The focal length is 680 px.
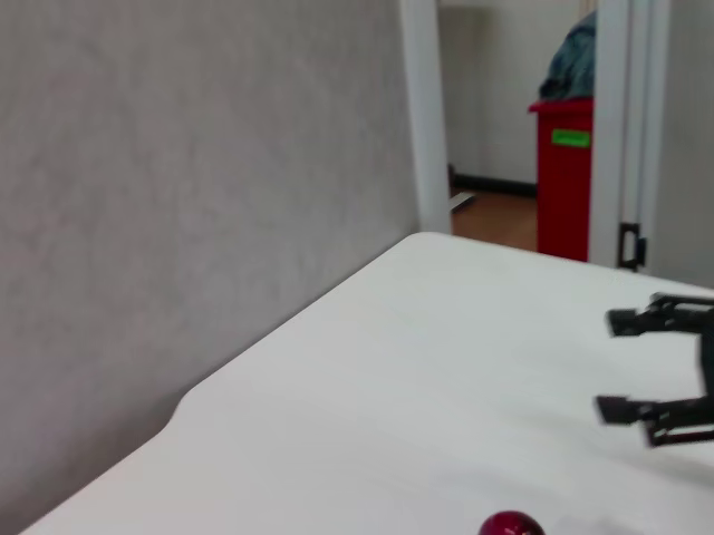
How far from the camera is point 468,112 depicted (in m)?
2.344

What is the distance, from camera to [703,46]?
1.080 m

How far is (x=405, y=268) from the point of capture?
2.560 feet

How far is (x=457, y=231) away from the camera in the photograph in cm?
214.6

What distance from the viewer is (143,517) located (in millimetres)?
496

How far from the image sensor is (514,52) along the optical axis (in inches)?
83.69

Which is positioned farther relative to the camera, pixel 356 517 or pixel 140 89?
pixel 140 89

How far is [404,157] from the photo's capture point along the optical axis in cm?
82.1

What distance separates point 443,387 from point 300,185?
249mm

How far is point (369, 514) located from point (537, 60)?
1.889 metres

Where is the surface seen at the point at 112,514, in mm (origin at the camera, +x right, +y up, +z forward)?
(-173, -179, 501)

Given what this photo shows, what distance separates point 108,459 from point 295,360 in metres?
0.183

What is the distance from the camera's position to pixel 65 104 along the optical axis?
48.2cm

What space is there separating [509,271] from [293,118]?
0.933ft

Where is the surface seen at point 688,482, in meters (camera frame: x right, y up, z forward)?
(0.228, -0.143, 0.462)

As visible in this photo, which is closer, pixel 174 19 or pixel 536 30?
pixel 174 19

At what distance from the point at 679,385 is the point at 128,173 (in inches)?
18.32

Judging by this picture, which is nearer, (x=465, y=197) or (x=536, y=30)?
(x=536, y=30)

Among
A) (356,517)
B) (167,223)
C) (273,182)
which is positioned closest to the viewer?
(356,517)

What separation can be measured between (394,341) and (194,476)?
0.225m

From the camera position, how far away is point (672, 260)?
4.152 ft

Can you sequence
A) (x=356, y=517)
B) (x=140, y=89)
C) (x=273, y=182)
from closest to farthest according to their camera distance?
(x=356, y=517) → (x=140, y=89) → (x=273, y=182)

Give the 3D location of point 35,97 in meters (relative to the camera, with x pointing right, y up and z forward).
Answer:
(-0.213, 0.118, 0.465)
